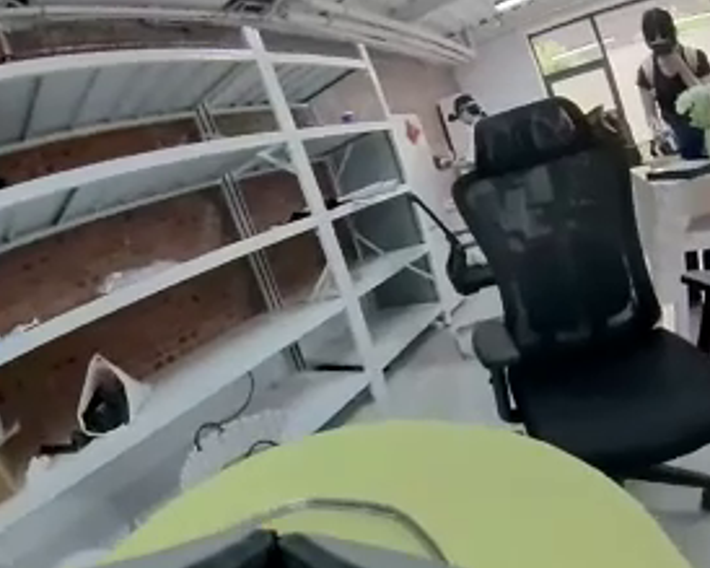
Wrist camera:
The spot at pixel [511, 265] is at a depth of 1.14 meters.
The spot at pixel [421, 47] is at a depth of 4.35 meters.
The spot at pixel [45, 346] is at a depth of 1.38 meters.
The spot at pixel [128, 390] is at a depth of 1.17 meters.
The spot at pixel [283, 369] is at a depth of 2.38 meters.
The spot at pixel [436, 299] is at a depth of 2.87 meters.
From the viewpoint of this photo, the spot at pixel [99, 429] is 1.06 meters away.
